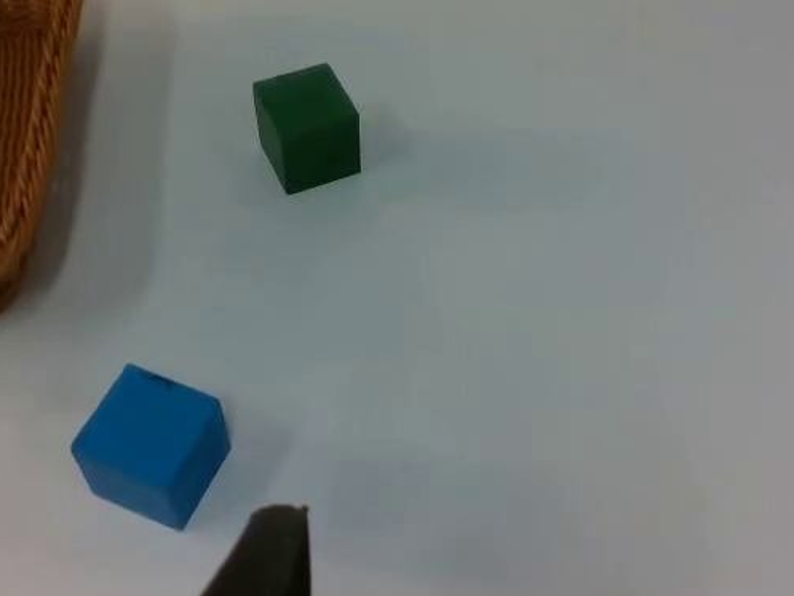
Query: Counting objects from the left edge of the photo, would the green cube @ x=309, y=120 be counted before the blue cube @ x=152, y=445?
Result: no
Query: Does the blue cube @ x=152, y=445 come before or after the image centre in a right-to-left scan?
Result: after
